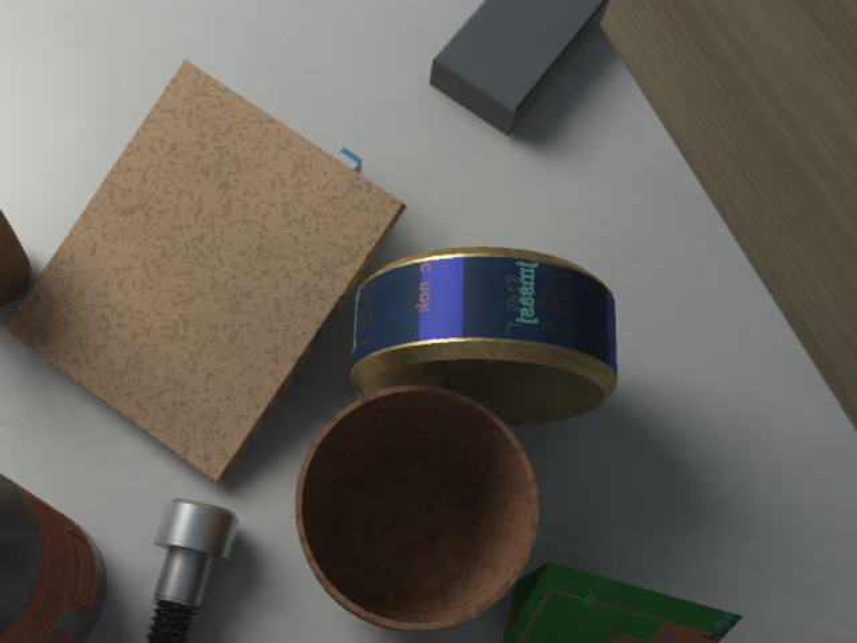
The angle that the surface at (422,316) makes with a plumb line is 57°.
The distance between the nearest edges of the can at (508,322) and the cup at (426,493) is 0.3 centimetres.
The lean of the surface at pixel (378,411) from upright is 3°.
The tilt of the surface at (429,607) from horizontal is 71°.
